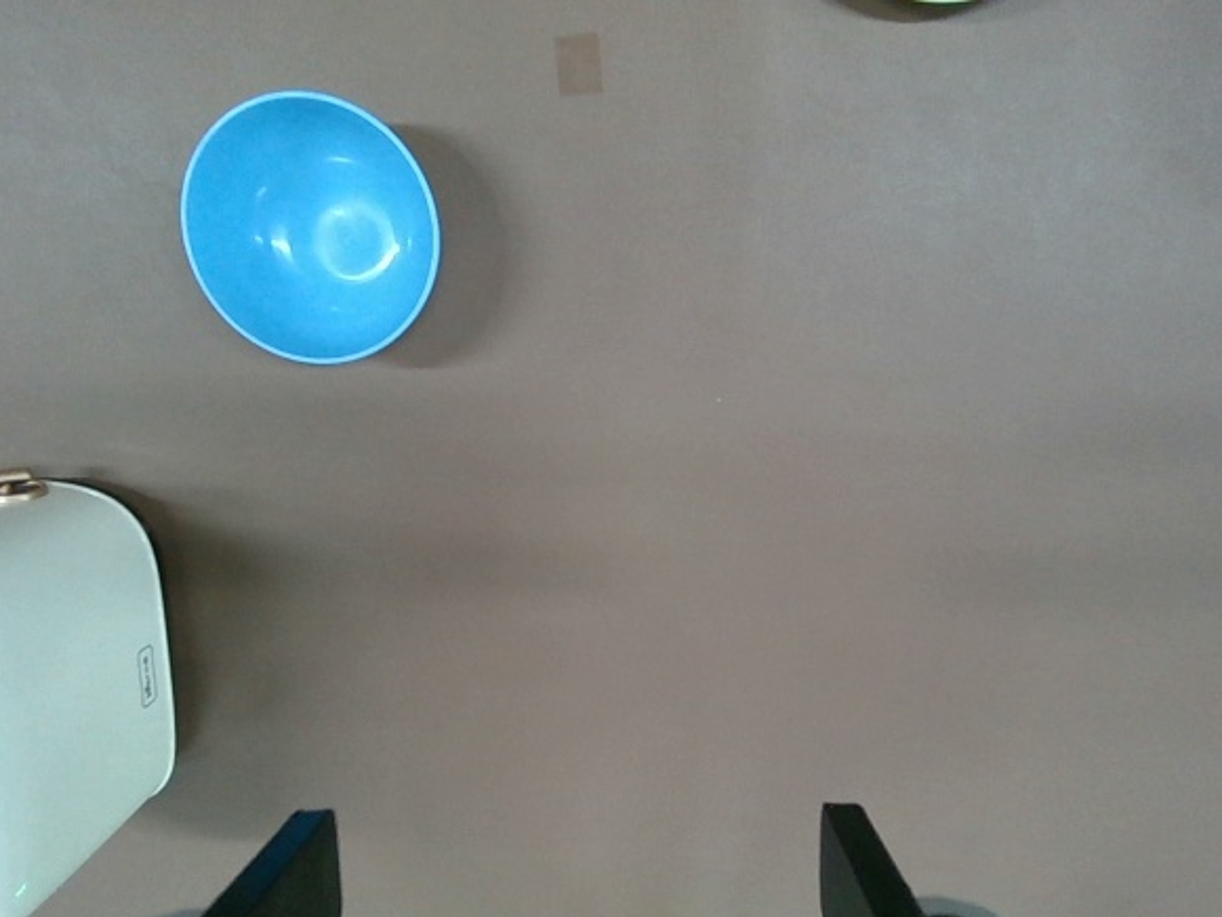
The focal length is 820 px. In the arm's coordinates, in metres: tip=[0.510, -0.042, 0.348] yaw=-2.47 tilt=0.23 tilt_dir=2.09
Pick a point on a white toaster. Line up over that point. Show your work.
White toaster: pixel (66, 714)
Spot straight below the gripper: (636, 439)
Offset right in the picture ≈ -0.308 m
Offset up in the picture ≈ -0.121 m
Picture right, in the arm's axes = (cos(yaw), sin(yaw)) = (cos(-2.47), sin(-2.47)) = (-0.783, -0.622)
Picture up, in the arm's axes = (-sin(yaw), cos(yaw)) = (0.622, -0.783)
Move = offset right * picture right + offset up * picture up = -0.308 * (-0.783, -0.622) + (-0.121) * (0.622, -0.783) = (0.166, 0.286) m
New position = tip + move = (0.510, -0.042) + (0.166, 0.286) = (0.676, 0.244) m
Length of the move = sqrt(0.166^2 + 0.286^2) = 0.331 m
Already lined up (within 0.02 m)? 0.331 >= 0.02, so no
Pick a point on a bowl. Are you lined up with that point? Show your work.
Bowl: pixel (308, 211)
Spot straight below the gripper: (636, 439)
Offset right in the picture ≈ -0.182 m
Offset up in the picture ≈ 0.136 m
Picture right, in the arm's axes = (cos(yaw), sin(yaw)) = (cos(-2.47), sin(-2.47)) = (-0.783, -0.622)
Picture up, in the arm's axes = (-sin(yaw), cos(yaw)) = (0.622, -0.783)
Move = offset right * picture right + offset up * picture up = -0.182 * (-0.783, -0.622) + 0.136 * (0.622, -0.783) = (0.227, 0.007) m
New position = tip + move = (0.510, -0.042) + (0.227, 0.007) = (0.737, -0.035) m
Length of the move = sqrt(0.227^2 + 0.007^2) = 0.227 m
Lined up (within 0.02 m)? 0.227 >= 0.02, so no
